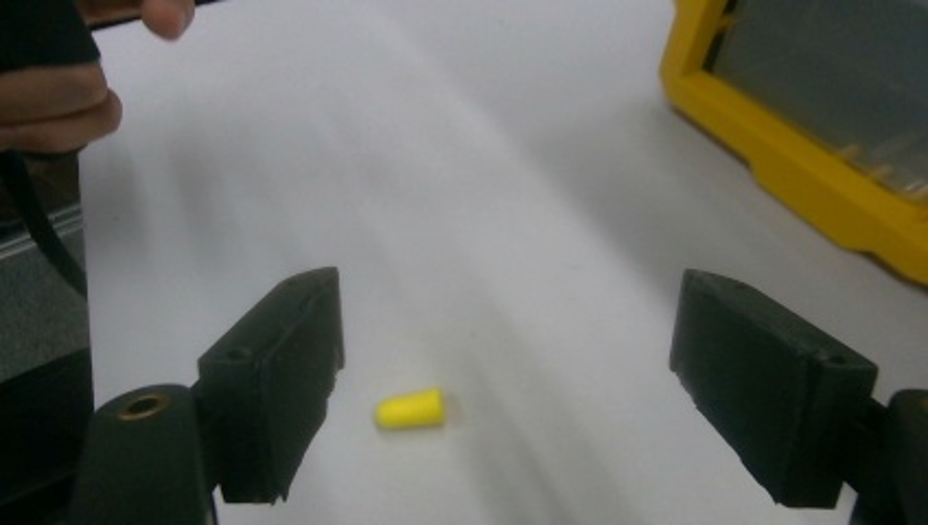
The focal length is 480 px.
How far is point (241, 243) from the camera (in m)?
0.23
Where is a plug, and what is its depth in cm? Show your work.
Location: (410, 412)
Edge pixels: (374, 413), (446, 406)
Size in pixels = √((446 − 374)² + (413 − 406)²) = 72 px
True size ≈ 2.5 cm
Depth = focal length × true size ÷ size in pixels = 480 × 2.5 ÷ 72 = 16.7 cm
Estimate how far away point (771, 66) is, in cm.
21.8
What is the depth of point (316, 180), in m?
0.25
